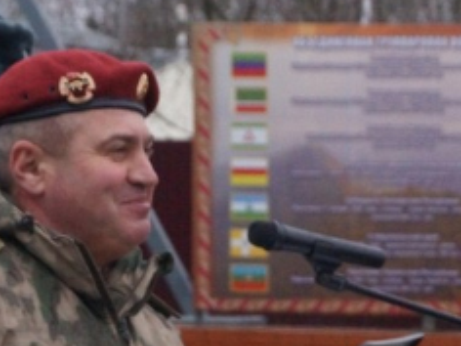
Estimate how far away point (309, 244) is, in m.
3.95
